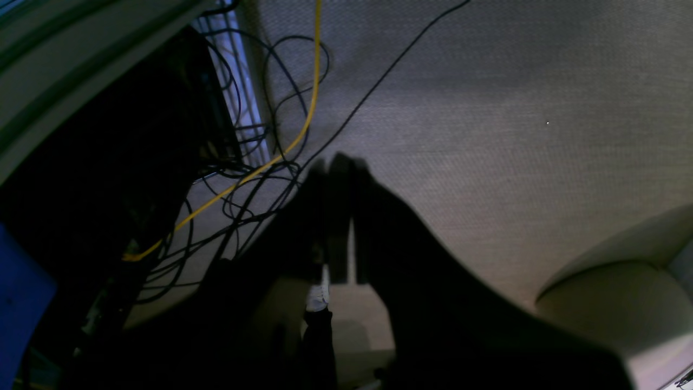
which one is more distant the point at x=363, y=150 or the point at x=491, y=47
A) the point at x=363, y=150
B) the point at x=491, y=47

A)

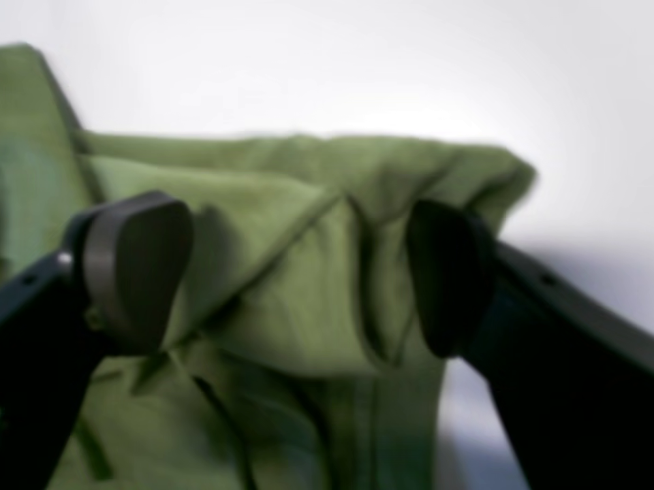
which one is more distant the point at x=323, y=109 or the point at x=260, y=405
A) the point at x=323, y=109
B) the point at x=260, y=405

A)

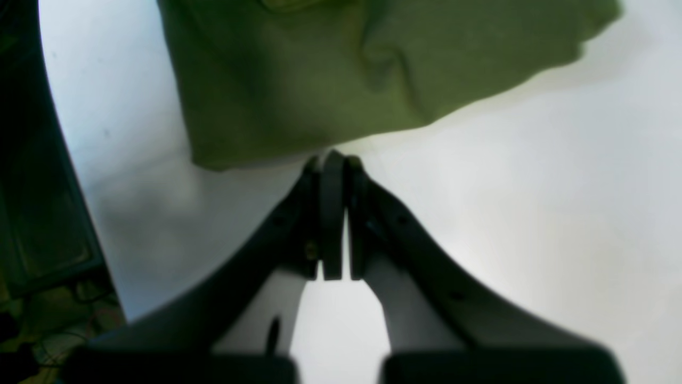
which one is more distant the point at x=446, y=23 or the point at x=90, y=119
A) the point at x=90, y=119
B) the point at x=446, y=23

A)

